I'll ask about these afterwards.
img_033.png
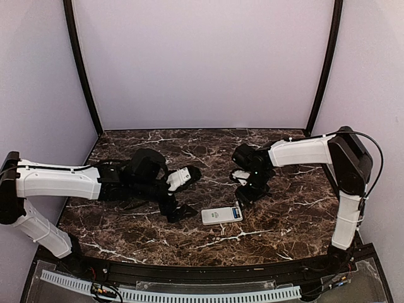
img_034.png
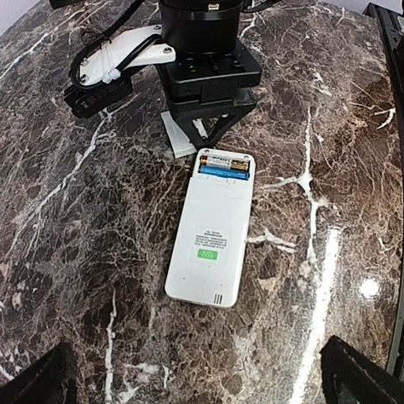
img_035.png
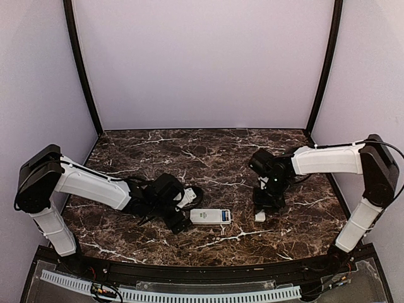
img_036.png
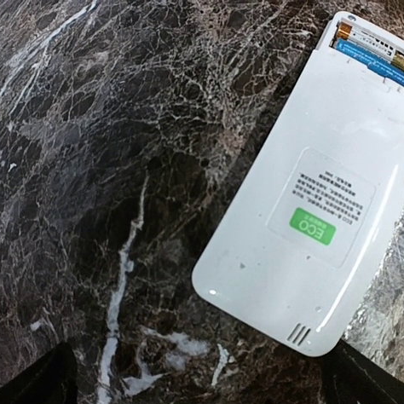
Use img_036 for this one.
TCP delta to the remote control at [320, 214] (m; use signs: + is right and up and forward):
(0.038, 0.049, 0.016)
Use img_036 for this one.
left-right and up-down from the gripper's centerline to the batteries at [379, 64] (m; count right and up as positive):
(0.072, 0.102)
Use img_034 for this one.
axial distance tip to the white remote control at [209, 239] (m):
0.130
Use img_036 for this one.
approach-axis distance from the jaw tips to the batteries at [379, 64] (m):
0.045
